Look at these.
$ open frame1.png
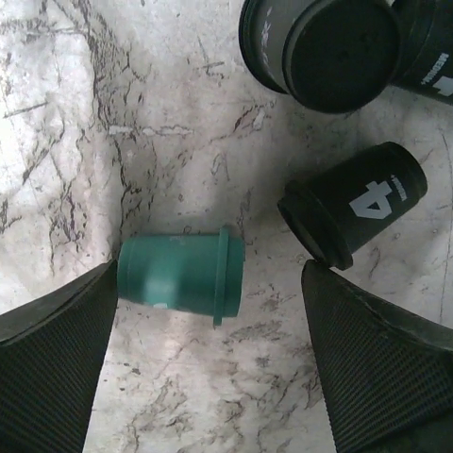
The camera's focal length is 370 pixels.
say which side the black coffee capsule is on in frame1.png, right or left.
right
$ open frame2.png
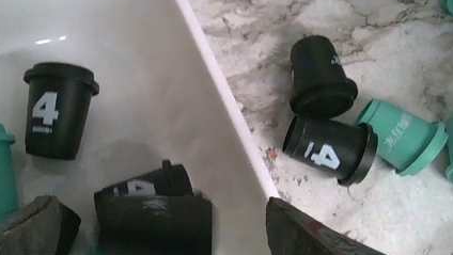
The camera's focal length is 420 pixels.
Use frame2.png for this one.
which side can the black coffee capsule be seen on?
right
